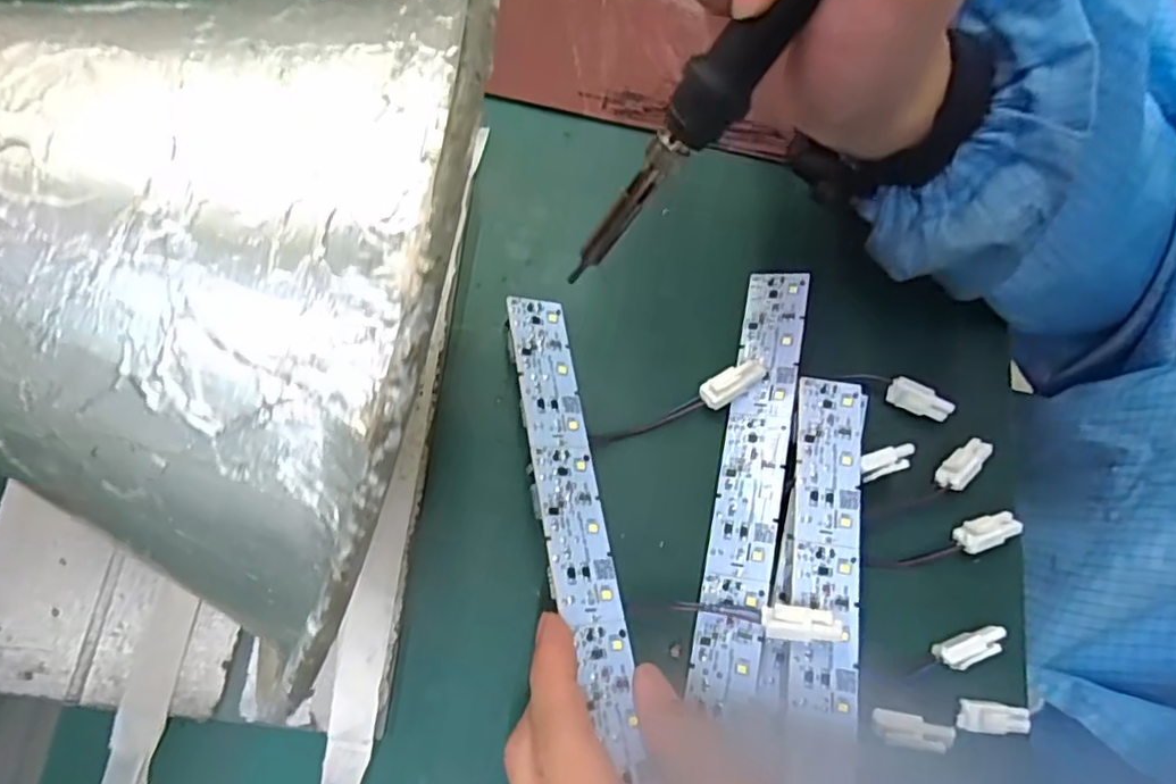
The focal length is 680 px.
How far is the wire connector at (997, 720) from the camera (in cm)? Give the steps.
Opposite edges: (956, 714), (1031, 723)
True span ~ 2.8 cm
Apparent span = sqrt((1031 - 956)**2 + (723 - 714)**2) = 76 px
Depth = focal length * true span / apparent span = 680 * 2.8 / 76 = 25.1 cm
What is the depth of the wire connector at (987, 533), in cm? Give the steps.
Opposite edges: (956, 545), (1021, 522)
True span ~ 2.8 cm
Apparent span = sqrt((1021 - 956)**2 + (545 - 522)**2) = 69 px
Depth = focal length * true span / apparent span = 680 * 2.8 / 69 = 27.6 cm
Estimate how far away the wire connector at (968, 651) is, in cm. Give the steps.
Opposite edges: (934, 659), (1006, 631)
True span ~ 3.0 cm
Apparent span = sqrt((1006 - 934)**2 + (659 - 631)**2) = 77 px
Depth = focal length * true span / apparent span = 680 * 3.0 / 77 = 26.5 cm
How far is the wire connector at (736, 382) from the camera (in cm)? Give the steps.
Opposite edges: (701, 402), (764, 364)
True span ~ 2.9 cm
Apparent span = sqrt((764 - 701)**2 + (402 - 364)**2) = 74 px
Depth = focal length * true span / apparent span = 680 * 2.9 / 74 = 26.6 cm
